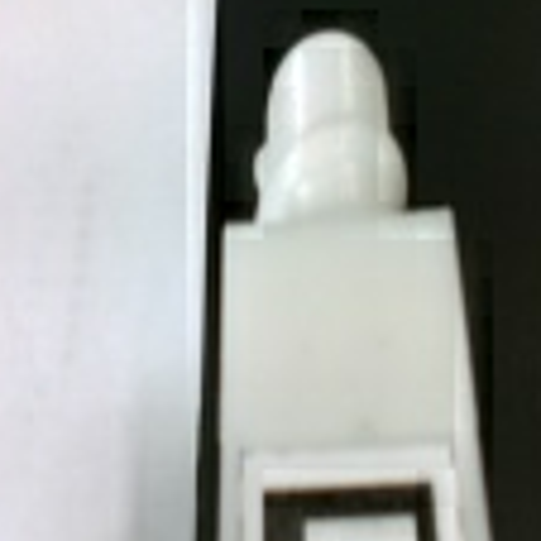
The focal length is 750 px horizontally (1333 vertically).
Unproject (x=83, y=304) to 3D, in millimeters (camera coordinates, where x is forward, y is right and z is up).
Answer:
(136, -34, -3)

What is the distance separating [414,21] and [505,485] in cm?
6.1

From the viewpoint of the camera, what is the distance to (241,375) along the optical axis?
94mm

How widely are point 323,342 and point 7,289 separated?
70 millimetres

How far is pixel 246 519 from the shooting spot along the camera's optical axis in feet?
0.287

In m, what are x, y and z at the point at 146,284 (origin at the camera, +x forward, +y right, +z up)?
(0.137, -0.023, -0.001)

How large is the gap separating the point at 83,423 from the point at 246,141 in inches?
1.74

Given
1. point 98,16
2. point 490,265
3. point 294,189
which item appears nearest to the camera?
point 294,189

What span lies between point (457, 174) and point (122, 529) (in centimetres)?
7.1

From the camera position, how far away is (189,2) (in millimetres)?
162

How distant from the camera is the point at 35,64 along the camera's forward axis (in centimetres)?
15.8

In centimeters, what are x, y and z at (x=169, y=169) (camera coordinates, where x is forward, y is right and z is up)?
(14.6, -1.9, 1.1)

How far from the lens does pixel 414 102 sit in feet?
0.488

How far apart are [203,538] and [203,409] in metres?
0.013

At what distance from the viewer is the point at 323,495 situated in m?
0.088

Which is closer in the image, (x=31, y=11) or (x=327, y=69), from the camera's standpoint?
(x=327, y=69)

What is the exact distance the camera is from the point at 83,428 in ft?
0.418

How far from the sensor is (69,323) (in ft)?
0.442

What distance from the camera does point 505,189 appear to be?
140 millimetres

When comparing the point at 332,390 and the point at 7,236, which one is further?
the point at 7,236

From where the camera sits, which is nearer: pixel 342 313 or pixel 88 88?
pixel 342 313

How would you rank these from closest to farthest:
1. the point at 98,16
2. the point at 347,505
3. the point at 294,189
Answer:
the point at 347,505 → the point at 294,189 → the point at 98,16

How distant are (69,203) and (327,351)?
6.9 cm
